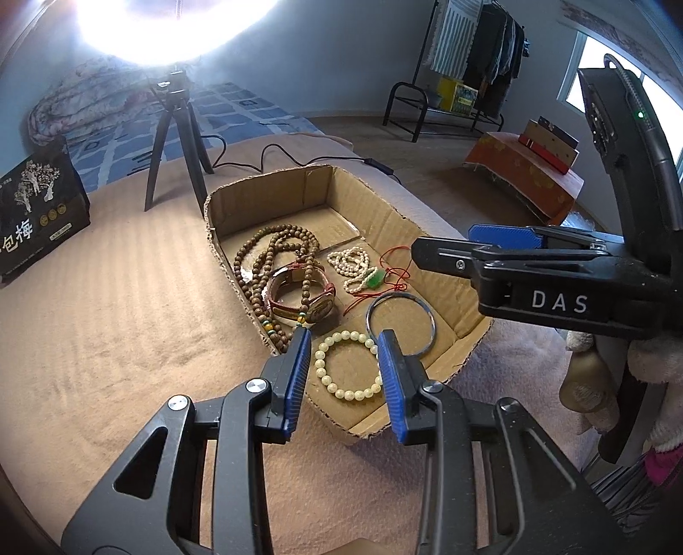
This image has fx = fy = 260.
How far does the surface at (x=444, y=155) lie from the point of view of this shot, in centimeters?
Roughly 154.6 centimeters.

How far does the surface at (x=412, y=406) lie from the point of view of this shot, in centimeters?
Roughly 7.1 centimeters.

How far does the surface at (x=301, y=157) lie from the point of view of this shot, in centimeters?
Roughly 44.9 centimeters.

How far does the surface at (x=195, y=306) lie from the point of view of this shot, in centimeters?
Roughly 22.0 centimeters.

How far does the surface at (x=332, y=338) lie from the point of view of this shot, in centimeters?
Roughly 21.2 centimeters.

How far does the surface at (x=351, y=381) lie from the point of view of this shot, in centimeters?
Roughly 19.5 centimeters.

